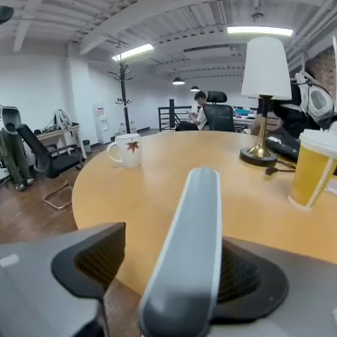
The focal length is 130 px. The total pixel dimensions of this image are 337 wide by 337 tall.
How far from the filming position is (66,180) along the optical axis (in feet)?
5.837

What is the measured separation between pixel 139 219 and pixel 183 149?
38.1 cm

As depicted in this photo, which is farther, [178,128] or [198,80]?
[198,80]

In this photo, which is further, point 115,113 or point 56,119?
point 115,113

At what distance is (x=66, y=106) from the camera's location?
2.615 meters

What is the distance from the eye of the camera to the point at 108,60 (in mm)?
3102

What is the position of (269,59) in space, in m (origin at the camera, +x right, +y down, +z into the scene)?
(0.266, -0.280, 0.228)

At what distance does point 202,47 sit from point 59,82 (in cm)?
386.7

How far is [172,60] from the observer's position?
4174mm

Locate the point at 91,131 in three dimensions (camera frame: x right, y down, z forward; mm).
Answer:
(-2135, -1022, 3207)

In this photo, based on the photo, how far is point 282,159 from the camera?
1.258 ft

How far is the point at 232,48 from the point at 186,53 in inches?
51.09

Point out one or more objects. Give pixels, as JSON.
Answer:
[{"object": "handle", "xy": [113, 153]}]

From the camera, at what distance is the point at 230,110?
1.720 meters

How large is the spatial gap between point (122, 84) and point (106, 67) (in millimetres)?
3028

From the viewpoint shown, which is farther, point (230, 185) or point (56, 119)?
point (56, 119)

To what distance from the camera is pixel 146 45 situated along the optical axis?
2.121 metres

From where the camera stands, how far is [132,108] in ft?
14.991
